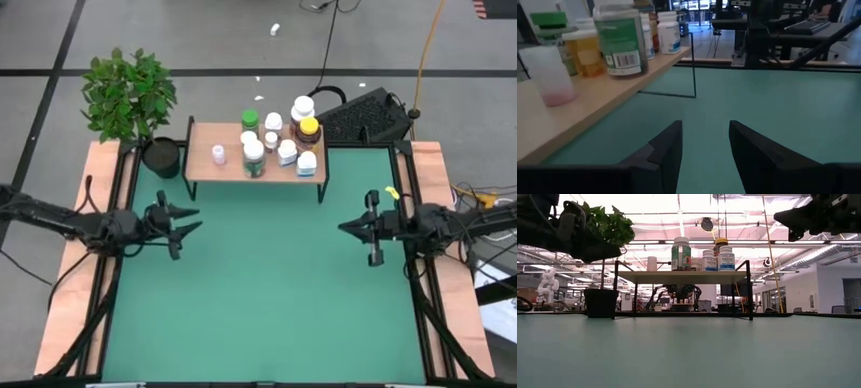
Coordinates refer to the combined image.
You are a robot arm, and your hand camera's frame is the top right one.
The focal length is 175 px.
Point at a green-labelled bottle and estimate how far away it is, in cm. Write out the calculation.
Pixel: (622, 43)
Opposite edges: (600, 42), (643, 35)
Size in the image = sqrt((643 - 600)^2 + (42 - 35)^2) = 44 px
True size: about 5.9 cm
Depth = focal length * true size / size in the image = 175 * 5.9 / 44 = 23.5 cm
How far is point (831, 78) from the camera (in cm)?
55.6
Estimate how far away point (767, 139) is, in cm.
7.6
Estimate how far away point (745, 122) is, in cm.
37.3
